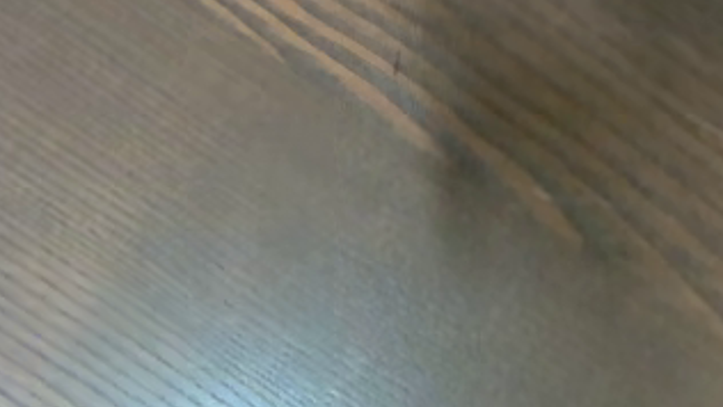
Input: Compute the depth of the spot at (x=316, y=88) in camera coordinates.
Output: The spot at (x=316, y=88) is at a depth of 300 millimeters.
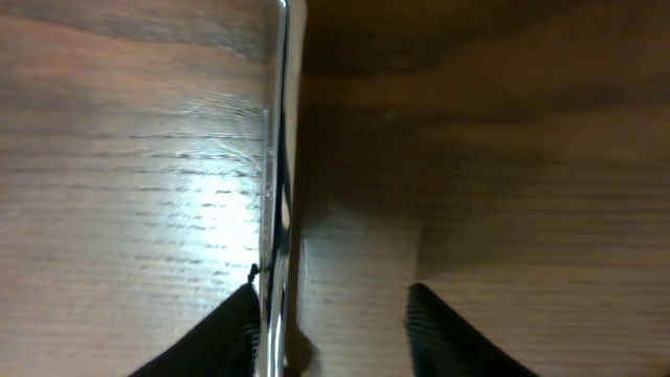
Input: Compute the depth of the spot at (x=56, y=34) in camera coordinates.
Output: The spot at (x=56, y=34) is at a depth of 78 millimeters.
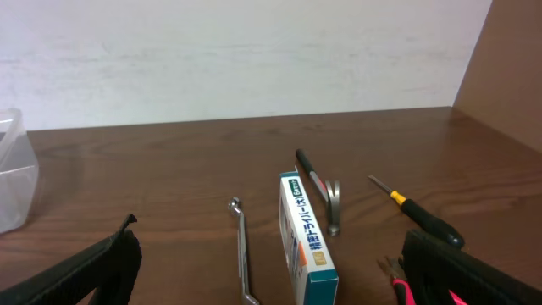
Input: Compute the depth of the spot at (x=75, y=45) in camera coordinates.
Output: The spot at (x=75, y=45) is at a depth of 509 millimeters.
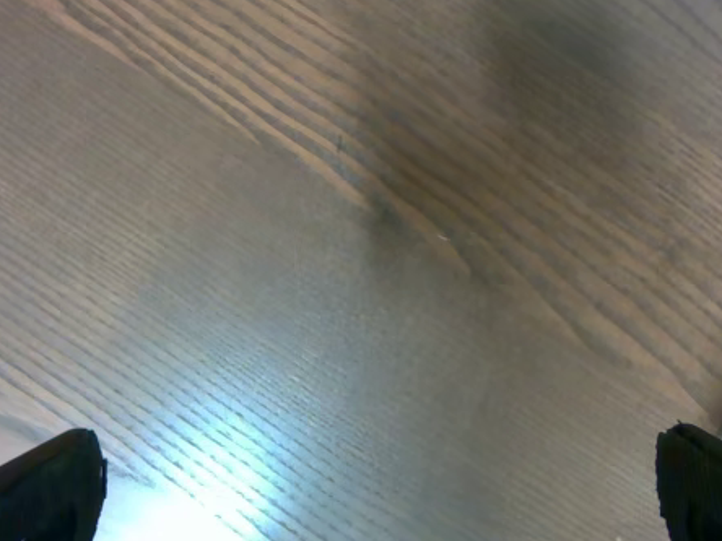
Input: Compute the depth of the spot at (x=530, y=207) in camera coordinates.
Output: The spot at (x=530, y=207) is at a depth of 296 millimeters.
